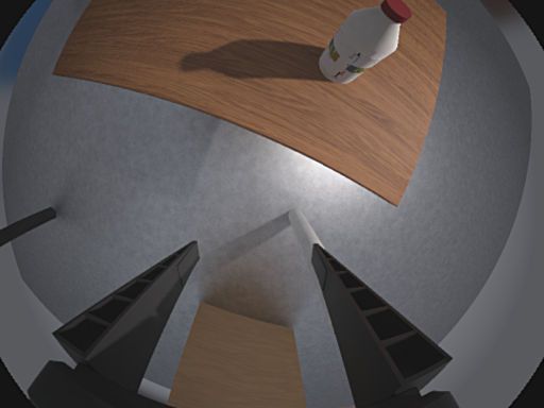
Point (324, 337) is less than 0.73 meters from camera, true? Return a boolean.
false
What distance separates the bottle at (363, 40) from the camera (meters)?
0.14
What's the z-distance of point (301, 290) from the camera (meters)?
1.41
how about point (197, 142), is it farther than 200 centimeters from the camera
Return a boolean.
false
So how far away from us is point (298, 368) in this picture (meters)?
1.10
